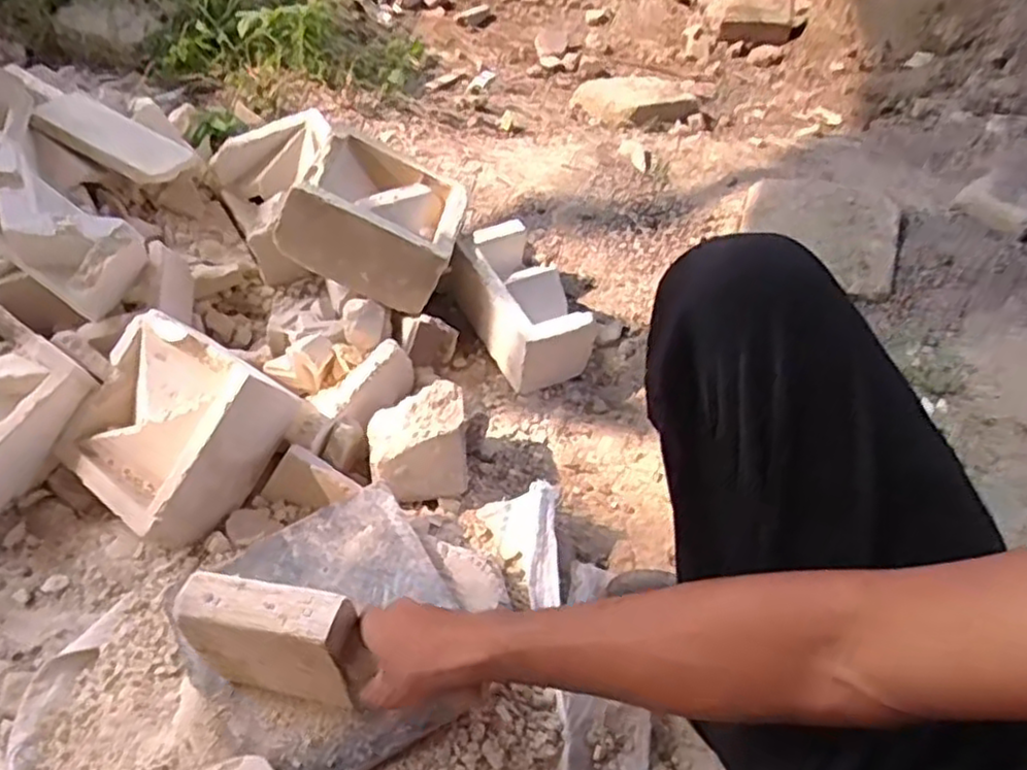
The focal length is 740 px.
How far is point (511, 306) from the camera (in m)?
0.90
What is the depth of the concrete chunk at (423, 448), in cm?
81.6
